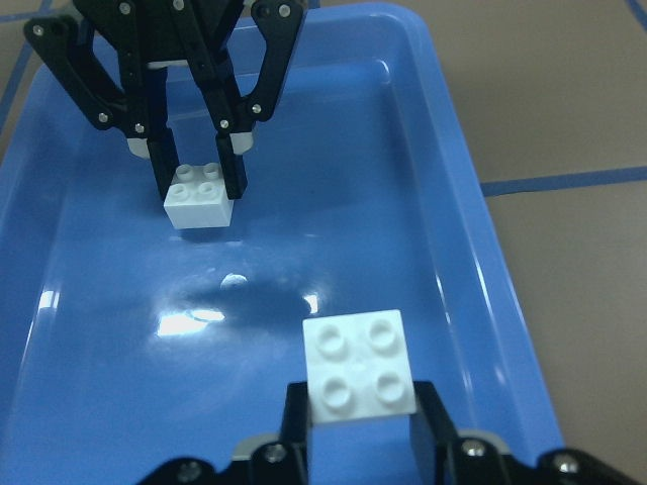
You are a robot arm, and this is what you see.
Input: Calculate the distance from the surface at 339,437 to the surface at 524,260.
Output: 131 millimetres
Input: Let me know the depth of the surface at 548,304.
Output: 234 millimetres
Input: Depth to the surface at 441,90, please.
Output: 274 millimetres
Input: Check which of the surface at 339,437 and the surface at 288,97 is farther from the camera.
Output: The surface at 288,97
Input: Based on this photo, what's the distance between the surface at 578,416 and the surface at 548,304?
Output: 54 millimetres
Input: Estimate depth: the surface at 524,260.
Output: 247 millimetres
